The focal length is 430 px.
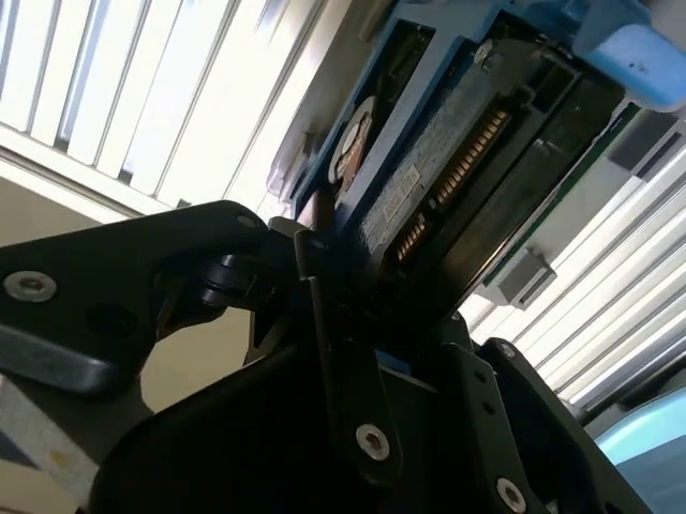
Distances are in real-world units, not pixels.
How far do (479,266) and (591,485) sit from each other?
50mm

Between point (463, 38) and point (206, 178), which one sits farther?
point (206, 178)

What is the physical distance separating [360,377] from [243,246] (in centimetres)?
4.5

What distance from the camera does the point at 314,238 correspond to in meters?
0.123

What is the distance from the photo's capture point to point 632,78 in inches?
3.16

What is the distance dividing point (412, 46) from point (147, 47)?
0.164m

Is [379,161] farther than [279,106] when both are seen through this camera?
No

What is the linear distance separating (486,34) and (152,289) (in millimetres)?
95

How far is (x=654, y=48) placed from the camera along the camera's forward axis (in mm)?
77

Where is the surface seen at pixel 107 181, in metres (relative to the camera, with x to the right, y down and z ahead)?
(-0.153, -0.048, 0.276)

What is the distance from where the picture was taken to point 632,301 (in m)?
0.329

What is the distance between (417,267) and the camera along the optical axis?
107mm

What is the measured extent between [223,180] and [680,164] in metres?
0.295

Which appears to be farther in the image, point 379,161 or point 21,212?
point 21,212

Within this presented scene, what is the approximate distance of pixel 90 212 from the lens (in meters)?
0.286

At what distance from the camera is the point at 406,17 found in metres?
0.156

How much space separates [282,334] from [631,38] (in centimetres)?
8.9

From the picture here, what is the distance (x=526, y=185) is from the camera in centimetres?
9.3

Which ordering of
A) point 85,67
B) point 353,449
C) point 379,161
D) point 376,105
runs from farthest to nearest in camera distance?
point 85,67
point 376,105
point 379,161
point 353,449

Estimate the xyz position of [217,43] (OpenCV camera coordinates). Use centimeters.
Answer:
(-6.9, -11.7, 23.4)

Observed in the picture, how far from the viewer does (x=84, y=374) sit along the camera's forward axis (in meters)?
0.062

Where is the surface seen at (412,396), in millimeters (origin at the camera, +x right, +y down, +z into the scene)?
(15, 31, 92)

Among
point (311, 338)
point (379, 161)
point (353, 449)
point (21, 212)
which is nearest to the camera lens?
point (353, 449)
